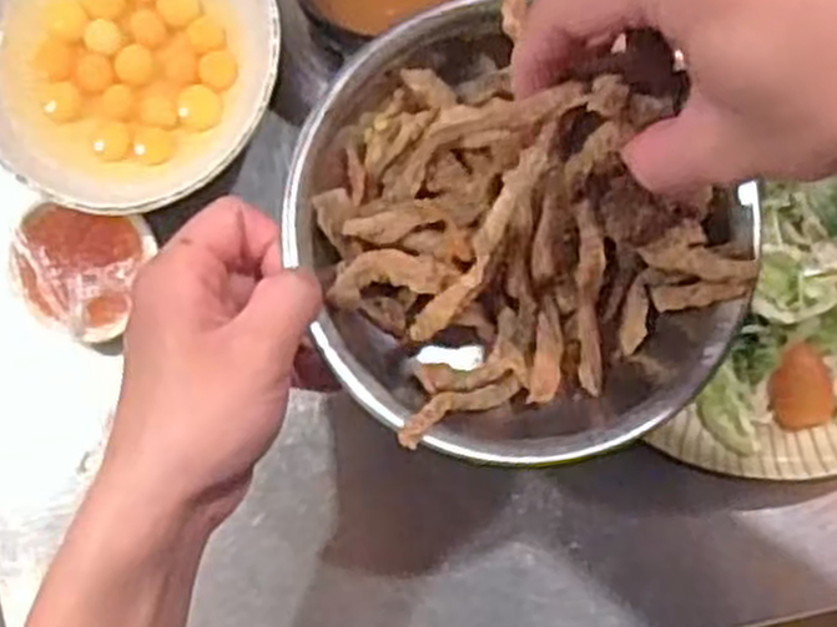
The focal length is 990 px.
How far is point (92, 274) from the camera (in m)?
0.46
